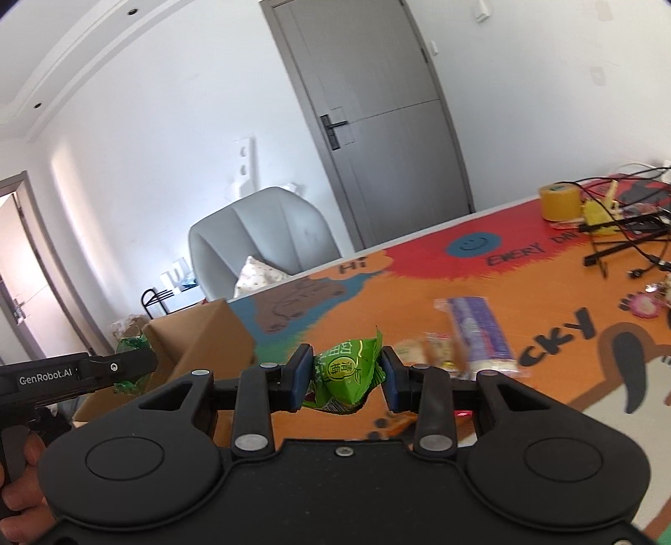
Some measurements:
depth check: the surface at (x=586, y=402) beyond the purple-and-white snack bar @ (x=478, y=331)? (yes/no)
no
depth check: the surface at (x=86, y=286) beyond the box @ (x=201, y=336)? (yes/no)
yes
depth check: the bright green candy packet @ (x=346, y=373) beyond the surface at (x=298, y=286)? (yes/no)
no
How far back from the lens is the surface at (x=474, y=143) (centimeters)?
Somewhere near 156.9 cm.
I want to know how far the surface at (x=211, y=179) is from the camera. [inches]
Close to 75.8 in.
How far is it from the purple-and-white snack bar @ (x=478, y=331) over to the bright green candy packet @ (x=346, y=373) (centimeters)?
Around 19.1 cm.
